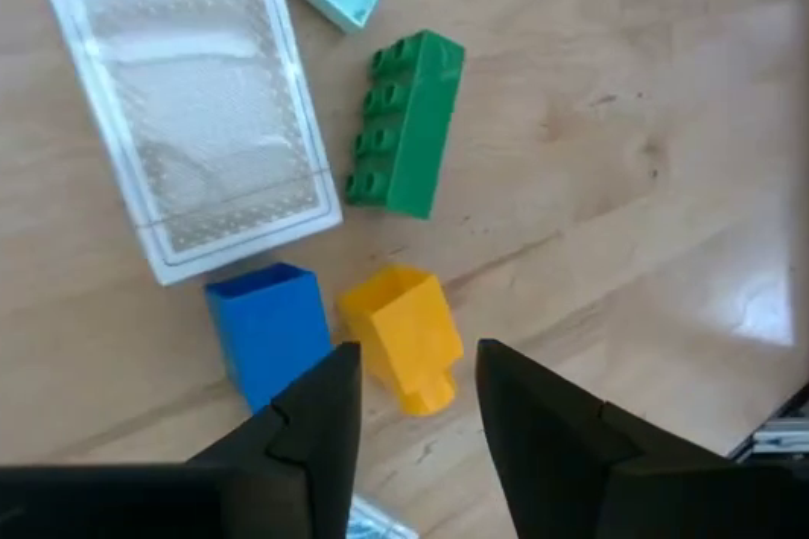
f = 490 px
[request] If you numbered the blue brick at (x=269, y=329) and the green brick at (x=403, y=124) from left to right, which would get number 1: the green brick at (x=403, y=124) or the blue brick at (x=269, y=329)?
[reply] the blue brick
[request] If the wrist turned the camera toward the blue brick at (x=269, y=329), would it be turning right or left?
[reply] left
